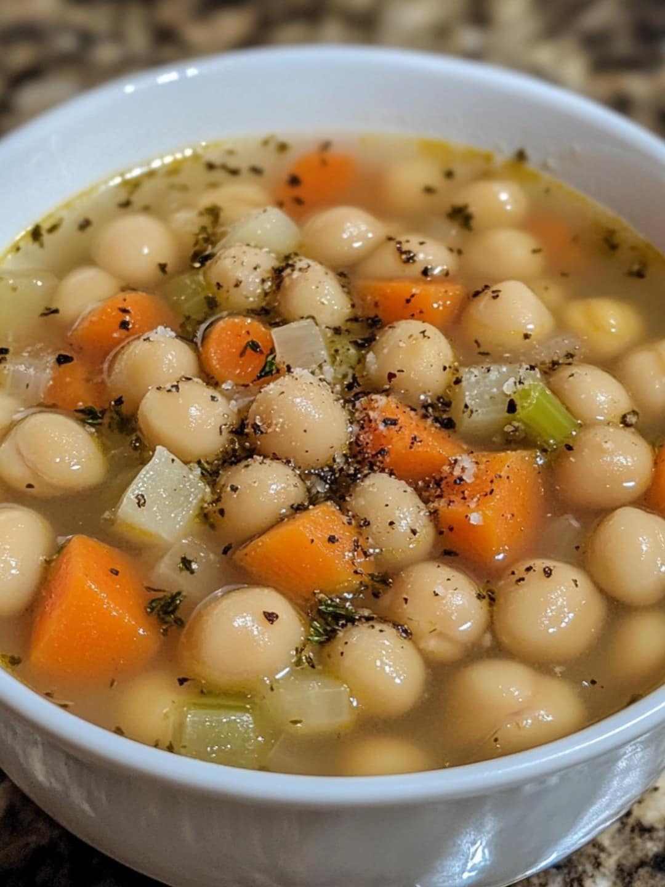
the celery piece seen at (220, 732) depth ... 16.1 cm
range to the diced onion seen at (161, 500) ... 18.0 cm
camera range to the chickpea seen at (241, 638) ... 16.7 cm
lens-to-diced carrot seen at (92, 616) distance ... 16.8 cm
